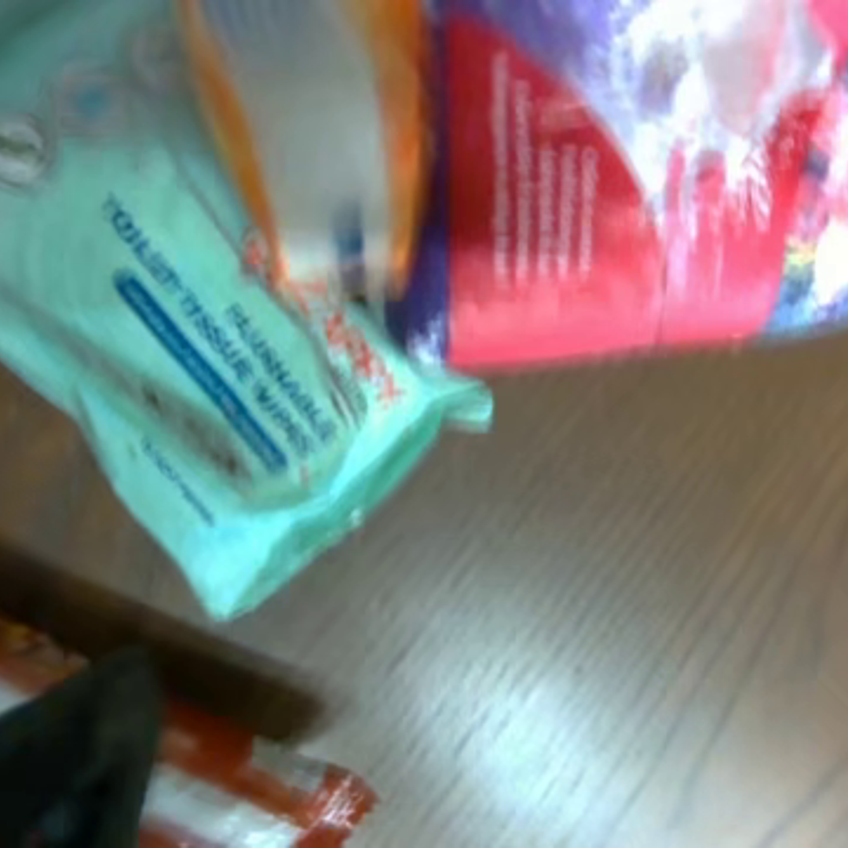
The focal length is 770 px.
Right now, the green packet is 13.2 cm from the gripper tips.
